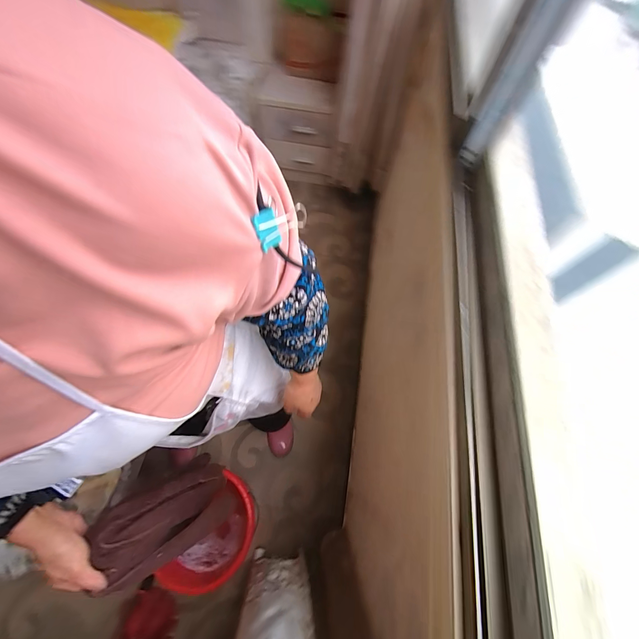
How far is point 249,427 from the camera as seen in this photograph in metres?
1.215

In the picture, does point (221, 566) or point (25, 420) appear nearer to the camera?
point (25, 420)

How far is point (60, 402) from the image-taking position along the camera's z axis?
0.191m

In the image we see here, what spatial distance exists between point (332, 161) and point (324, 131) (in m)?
0.140

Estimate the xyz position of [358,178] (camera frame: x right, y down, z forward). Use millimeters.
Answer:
(194, -698, 1475)

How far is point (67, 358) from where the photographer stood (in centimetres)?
16.2

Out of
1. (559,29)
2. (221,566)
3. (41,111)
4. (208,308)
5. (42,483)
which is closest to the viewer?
(41,111)

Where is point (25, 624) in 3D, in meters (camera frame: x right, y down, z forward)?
(-0.950, 0.988, 0.962)

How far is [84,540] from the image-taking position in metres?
0.451

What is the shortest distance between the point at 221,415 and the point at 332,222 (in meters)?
1.414

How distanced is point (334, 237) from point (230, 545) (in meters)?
1.394

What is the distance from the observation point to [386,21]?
42.90 inches

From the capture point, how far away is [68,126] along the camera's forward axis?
0.103 m

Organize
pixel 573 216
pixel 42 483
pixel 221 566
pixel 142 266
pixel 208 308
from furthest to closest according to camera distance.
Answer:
1. pixel 221 566
2. pixel 573 216
3. pixel 42 483
4. pixel 208 308
5. pixel 142 266

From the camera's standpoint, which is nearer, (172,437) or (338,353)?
(172,437)

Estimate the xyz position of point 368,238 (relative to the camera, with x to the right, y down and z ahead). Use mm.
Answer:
(250, -414, 1513)

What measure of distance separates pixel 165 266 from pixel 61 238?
0.133 ft

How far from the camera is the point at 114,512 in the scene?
0.502 meters

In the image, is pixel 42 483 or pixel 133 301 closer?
pixel 133 301

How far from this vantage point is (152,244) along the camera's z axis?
0.137 meters

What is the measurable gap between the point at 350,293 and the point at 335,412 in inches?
22.34

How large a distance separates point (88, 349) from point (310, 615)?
2.792 ft

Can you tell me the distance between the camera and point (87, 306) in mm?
144
